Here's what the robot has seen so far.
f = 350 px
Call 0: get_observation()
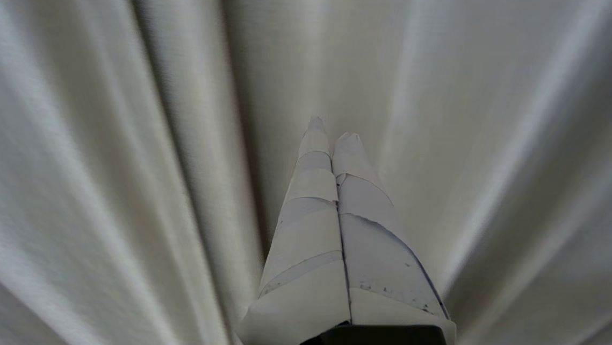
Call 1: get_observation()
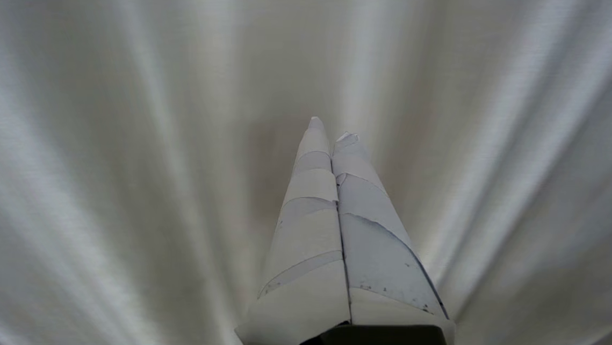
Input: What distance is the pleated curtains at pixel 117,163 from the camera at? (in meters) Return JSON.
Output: {"estimate_m": 0.218}
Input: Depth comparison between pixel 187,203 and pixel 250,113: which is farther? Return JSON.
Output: {"estimate": "pixel 187,203"}
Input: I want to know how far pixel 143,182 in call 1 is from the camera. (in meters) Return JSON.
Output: {"estimate_m": 0.229}
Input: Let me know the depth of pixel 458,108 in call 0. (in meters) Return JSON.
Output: {"estimate_m": 0.339}
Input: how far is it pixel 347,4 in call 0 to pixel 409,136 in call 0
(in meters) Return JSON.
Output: {"estimate_m": 0.135}
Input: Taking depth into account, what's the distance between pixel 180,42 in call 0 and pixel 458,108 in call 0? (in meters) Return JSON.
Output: {"estimate_m": 0.259}
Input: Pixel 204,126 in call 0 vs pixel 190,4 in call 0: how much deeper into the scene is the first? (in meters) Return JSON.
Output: {"estimate_m": 0.069}
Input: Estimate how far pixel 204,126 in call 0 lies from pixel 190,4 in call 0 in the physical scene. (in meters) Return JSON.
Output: {"estimate_m": 0.109}
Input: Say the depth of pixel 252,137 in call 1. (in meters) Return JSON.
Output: {"estimate_m": 0.221}
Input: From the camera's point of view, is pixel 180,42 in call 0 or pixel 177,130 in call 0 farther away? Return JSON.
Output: {"estimate": "pixel 177,130 in call 0"}
